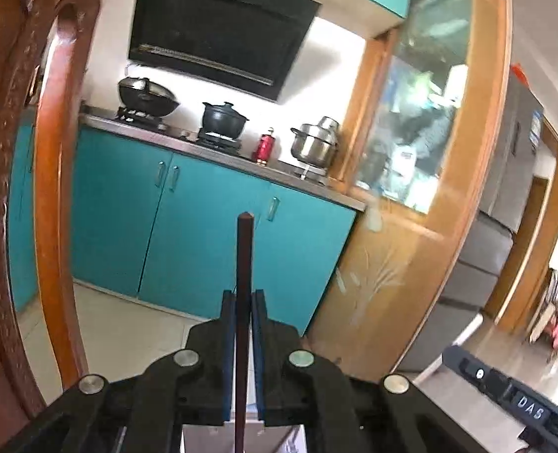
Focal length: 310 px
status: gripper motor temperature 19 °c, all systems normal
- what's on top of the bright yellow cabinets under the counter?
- those cabinets are teal, not yellow; pots sit above them.
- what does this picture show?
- it shows a kitchen with teal cabinets, pots on the counter and a wood-framed glass panel, with dark gripper parts in the foreground.
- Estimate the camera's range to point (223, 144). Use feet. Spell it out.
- five feet
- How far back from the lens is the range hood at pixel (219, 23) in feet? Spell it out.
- four feet
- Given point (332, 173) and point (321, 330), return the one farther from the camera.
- point (332, 173)
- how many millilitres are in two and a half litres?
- 2,500 millilitres
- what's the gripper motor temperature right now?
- the gripper motor is at 19 °c.
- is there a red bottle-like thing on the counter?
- yes, there's a small red one standing among the pots.
